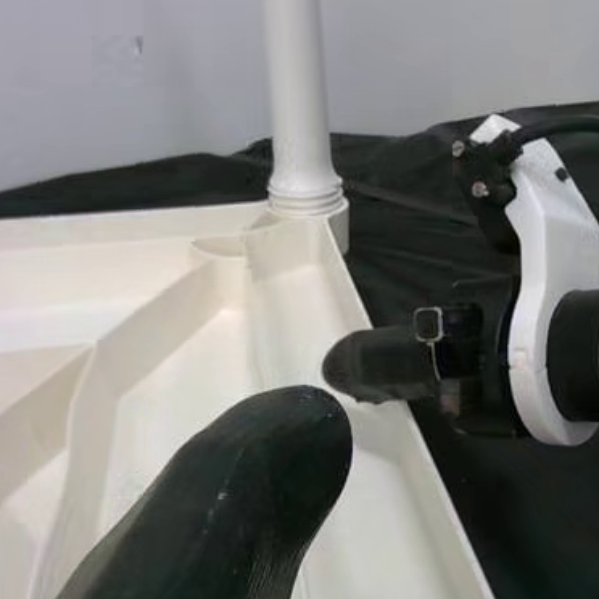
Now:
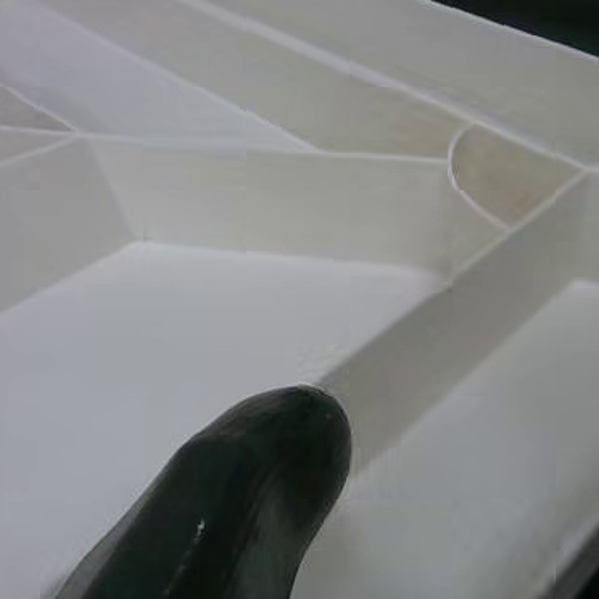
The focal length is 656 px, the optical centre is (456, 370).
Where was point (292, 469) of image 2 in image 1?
on the gripper
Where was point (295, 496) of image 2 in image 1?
on the gripper
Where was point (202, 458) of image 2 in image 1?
on the gripper
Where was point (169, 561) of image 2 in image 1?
on the gripper
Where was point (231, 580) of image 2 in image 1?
on the gripper
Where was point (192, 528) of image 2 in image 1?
on the gripper
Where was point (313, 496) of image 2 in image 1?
on the gripper
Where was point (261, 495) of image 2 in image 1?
on the gripper
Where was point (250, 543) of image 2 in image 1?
on the gripper
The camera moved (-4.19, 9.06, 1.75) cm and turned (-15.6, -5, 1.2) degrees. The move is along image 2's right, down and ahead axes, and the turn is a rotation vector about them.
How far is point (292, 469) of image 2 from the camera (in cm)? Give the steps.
Match in image 1: it moves with the camera, so can't triangulate
Estimated depth ≈ 7.7 cm
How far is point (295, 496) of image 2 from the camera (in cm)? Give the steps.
Match in image 1: it moves with the camera, so can't triangulate
Estimated depth ≈ 7.8 cm
